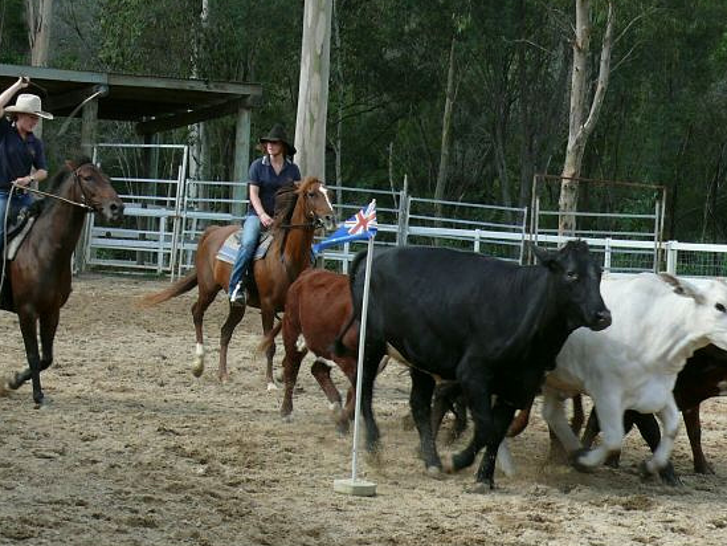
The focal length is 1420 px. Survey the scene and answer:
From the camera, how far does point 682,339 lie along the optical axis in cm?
867

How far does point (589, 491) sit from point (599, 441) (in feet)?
6.31

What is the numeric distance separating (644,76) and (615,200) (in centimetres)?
437

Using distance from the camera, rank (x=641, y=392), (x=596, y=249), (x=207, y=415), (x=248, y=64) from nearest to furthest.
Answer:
(x=641, y=392)
(x=207, y=415)
(x=596, y=249)
(x=248, y=64)

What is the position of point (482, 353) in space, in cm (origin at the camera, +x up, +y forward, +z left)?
(-47, 835, -70)

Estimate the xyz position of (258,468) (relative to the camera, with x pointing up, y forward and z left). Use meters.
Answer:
(-1.19, 8.66, 0.64)

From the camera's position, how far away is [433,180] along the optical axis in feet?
166

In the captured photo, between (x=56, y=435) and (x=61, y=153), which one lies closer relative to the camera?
(x=56, y=435)

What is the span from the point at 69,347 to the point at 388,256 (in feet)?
20.6

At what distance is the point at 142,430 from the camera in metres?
9.79

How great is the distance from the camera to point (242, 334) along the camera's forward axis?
55.5 feet

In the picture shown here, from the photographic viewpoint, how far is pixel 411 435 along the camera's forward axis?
33.8 feet

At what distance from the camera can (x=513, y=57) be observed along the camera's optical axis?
4622 centimetres

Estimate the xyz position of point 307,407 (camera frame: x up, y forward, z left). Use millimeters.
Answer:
(-1082, 11420, 448)

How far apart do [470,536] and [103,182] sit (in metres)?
4.75

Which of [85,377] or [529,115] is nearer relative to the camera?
[85,377]

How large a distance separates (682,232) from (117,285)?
32.2 meters

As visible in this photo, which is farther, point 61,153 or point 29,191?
point 61,153

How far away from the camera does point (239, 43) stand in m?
39.7

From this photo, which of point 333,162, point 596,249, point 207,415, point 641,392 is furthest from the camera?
point 333,162

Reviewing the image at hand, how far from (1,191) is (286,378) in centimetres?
266

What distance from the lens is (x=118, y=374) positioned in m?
12.8

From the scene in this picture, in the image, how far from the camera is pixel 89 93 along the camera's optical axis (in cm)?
2681
